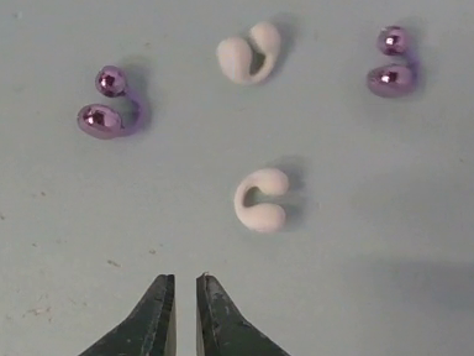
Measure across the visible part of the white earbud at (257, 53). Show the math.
Actual size ≈ 2.8 cm
Edge pixels: (223, 70), (280, 42)
Size in pixels = √((280 − 223)² + (70 − 42)²) = 64 px
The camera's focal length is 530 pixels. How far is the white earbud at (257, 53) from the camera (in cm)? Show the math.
Distance from the camera = focal length × actual size ÷ size in pixels = 530 × 2.8 ÷ 64 = 23.2 cm
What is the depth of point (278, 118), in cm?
23.3
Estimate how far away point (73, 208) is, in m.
0.23
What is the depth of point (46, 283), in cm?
22.9
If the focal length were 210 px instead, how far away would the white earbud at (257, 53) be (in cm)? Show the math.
Distance from the camera = focal length × actual size ÷ size in pixels = 210 × 2.8 ÷ 64 = 9.2 cm
